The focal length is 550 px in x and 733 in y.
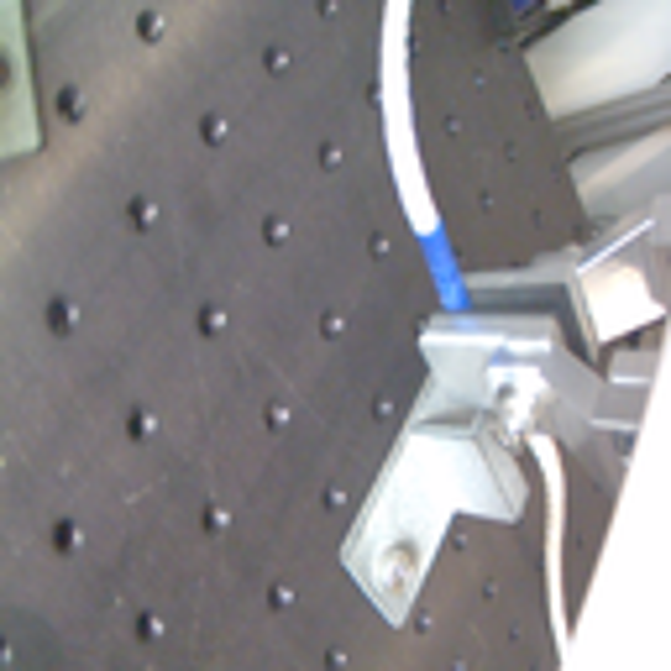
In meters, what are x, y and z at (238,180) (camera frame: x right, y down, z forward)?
(-0.022, -0.028, 0.131)

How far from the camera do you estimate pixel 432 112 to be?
0.568 ft

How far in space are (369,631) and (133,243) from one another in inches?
4.02

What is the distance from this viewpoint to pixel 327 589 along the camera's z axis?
5.57 inches

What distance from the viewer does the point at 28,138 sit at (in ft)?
0.321

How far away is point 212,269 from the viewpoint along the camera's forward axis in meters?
0.126

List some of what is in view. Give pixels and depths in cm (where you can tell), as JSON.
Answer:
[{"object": "metal bracket", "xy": [448, 458], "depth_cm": 15.0}, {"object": "cable", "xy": [432, 249]}]

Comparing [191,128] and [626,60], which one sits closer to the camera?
[191,128]

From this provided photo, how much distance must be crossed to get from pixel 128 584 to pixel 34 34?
0.302ft

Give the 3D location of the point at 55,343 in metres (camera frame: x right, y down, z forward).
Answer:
(-0.057, 0.001, 0.104)

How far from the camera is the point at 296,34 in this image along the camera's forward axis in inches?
5.59

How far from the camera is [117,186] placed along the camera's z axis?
113mm

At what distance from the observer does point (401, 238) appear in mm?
162

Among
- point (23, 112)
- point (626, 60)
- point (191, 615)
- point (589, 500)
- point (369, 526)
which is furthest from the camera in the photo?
point (626, 60)

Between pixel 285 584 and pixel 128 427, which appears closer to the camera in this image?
pixel 128 427

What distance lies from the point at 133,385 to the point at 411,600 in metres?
0.095

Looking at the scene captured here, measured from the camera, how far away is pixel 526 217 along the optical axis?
20.3cm
